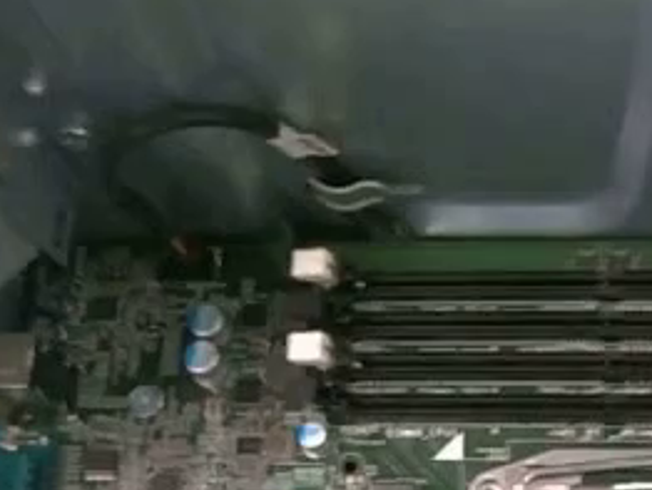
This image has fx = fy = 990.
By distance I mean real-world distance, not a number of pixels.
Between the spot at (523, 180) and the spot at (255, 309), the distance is 7.2 cm.
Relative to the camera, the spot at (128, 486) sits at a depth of 23.2 cm.
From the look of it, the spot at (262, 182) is 22.7 cm from the camera.
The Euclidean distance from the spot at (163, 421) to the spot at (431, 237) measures 7.8 cm.
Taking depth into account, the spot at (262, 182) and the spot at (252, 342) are 4.0 cm apart.
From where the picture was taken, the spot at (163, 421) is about 23.7 cm away.
